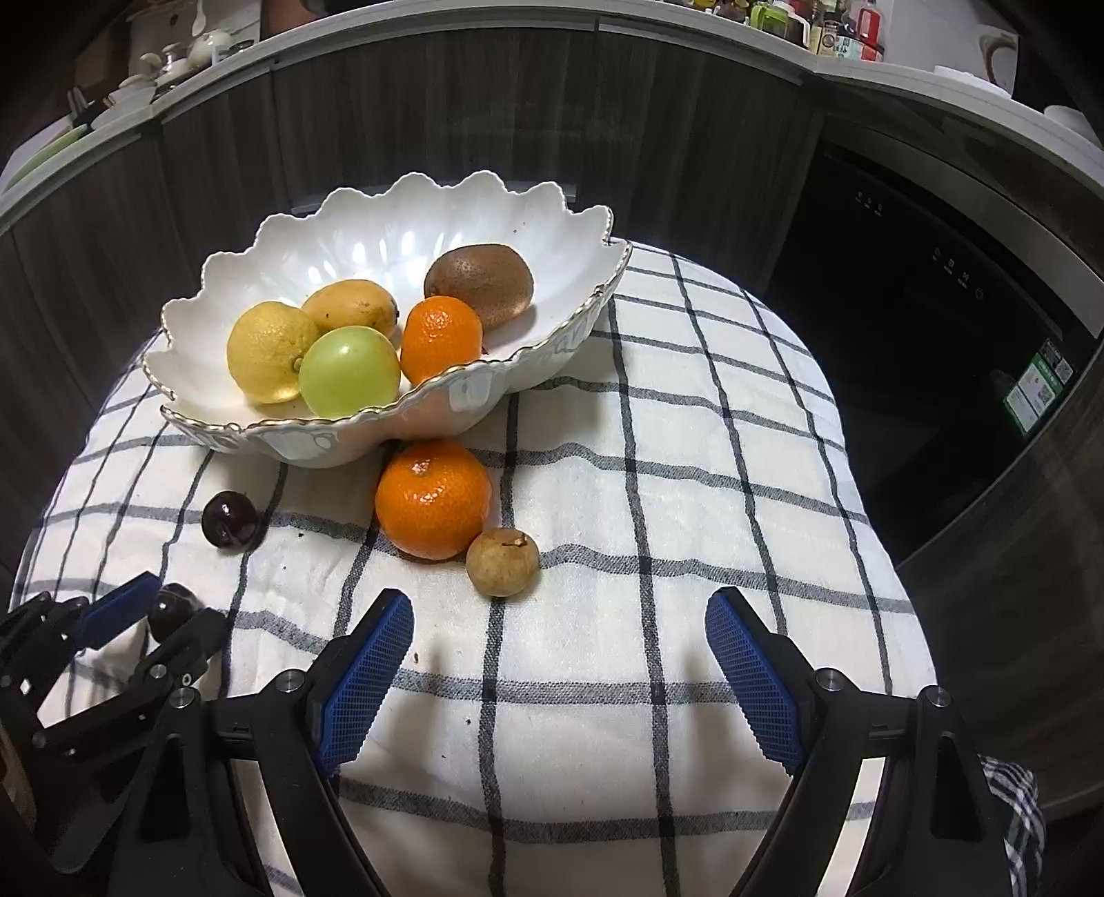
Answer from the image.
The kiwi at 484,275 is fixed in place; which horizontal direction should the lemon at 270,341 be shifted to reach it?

right

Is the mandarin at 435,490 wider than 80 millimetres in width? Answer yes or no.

no

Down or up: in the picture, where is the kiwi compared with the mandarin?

up

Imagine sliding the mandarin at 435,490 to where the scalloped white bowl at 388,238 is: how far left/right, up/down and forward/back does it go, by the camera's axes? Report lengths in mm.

left: 94 millimetres, up: 197 millimetres, forward: 139 millimetres

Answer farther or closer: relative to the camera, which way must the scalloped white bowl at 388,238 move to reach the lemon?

closer

